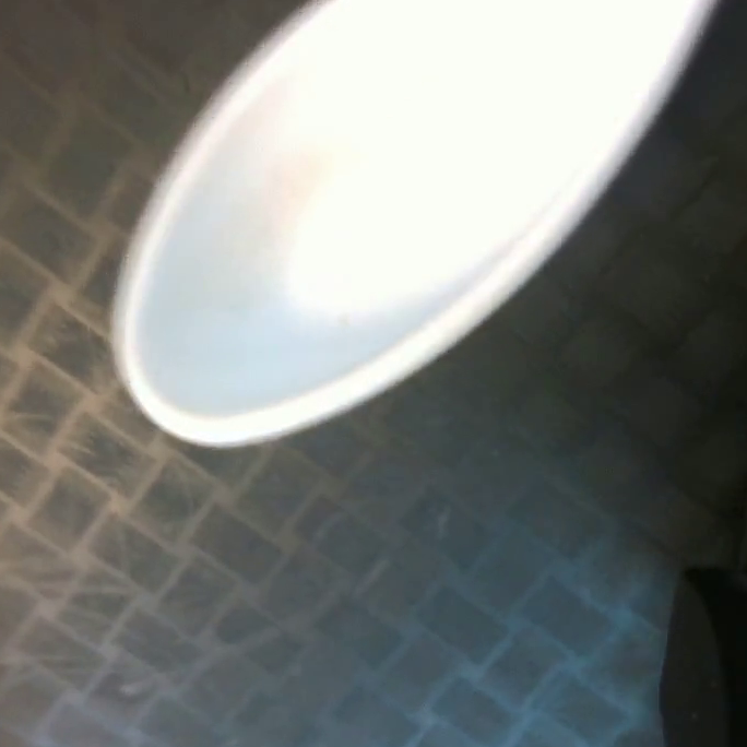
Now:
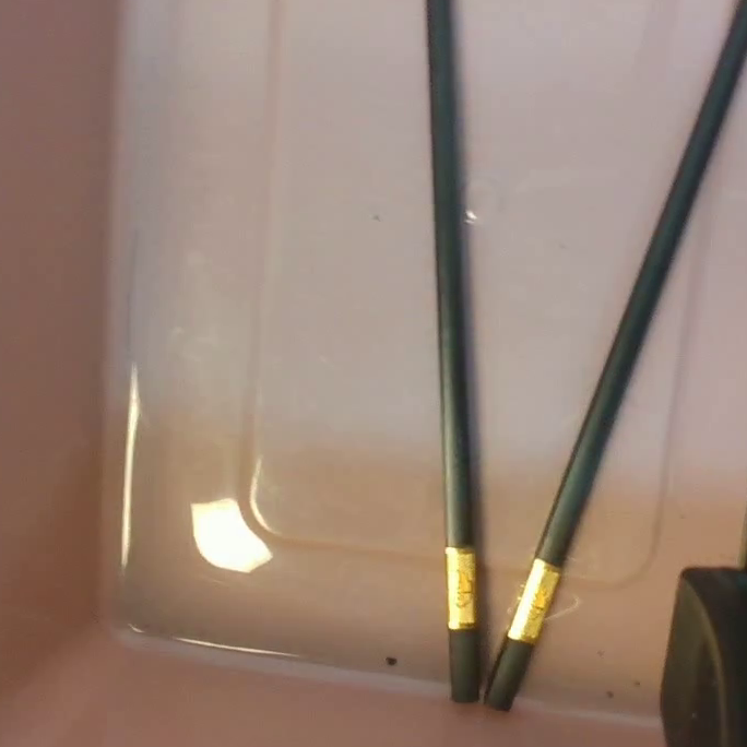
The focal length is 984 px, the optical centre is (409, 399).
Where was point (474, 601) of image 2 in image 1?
out of view
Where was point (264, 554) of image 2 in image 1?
out of view
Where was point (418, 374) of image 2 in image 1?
out of view
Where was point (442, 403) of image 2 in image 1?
out of view
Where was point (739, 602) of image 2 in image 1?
on the gripper
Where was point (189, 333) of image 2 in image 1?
out of view
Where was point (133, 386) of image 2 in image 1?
out of view
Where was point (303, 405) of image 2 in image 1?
out of view
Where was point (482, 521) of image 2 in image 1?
out of view
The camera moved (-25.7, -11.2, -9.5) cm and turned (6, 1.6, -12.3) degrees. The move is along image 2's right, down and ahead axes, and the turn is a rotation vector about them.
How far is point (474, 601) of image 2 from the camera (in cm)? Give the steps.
Match in image 1: out of view, so can't triangulate
Estimated depth ≈ 23.6 cm
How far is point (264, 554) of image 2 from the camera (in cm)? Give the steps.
Match in image 1: out of view, so can't triangulate
Estimated depth ≈ 24.3 cm
